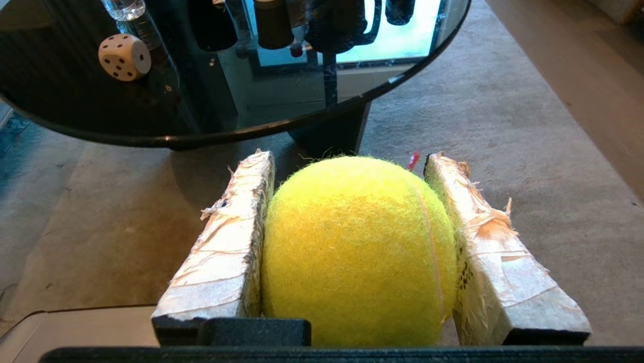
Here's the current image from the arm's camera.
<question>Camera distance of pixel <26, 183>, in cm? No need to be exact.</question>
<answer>Approx. 96 centimetres.</answer>
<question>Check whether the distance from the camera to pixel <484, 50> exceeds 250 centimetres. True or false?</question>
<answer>False.</answer>
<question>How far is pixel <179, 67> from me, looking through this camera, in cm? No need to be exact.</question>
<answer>Approx. 51 centimetres.</answer>
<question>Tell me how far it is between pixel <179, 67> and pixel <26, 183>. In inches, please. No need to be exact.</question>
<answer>Approx. 32 inches.</answer>
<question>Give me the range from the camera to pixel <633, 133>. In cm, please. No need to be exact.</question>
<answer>Approx. 93 centimetres.</answer>
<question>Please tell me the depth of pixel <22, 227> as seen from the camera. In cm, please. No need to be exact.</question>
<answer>Approx. 87 centimetres.</answer>
